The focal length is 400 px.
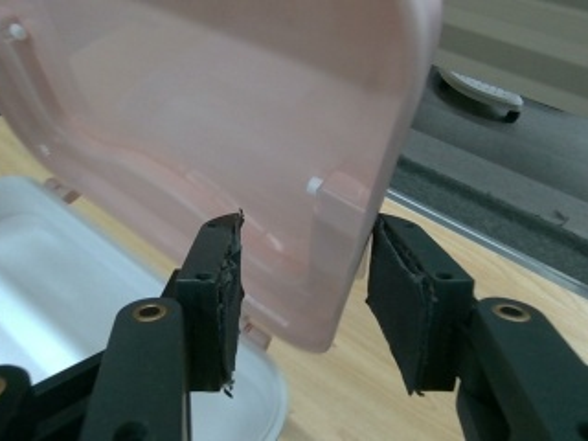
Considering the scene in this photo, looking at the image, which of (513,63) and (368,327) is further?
(513,63)

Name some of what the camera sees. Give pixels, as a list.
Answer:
- lid (206, 101)

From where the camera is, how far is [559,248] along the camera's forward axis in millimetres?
1251

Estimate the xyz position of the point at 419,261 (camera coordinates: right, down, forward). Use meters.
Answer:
(0.025, 0.008, 0.081)

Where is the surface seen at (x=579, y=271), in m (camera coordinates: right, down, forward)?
(0.828, 0.147, 1.197)

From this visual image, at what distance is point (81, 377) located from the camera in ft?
0.198

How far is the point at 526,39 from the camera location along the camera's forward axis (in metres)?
1.186

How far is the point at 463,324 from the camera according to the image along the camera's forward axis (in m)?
0.075

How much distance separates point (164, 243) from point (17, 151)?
34.5cm

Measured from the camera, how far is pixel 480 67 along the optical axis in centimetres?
129.6

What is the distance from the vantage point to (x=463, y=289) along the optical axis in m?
0.073

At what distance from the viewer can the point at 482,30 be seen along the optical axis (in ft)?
4.049

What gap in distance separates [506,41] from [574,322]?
1.124 metres

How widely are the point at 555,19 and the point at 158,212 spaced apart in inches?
52.15

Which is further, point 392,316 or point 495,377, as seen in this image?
point 392,316

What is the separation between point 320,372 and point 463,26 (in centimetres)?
129.4

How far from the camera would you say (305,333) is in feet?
0.549

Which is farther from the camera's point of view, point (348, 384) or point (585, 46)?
point (585, 46)
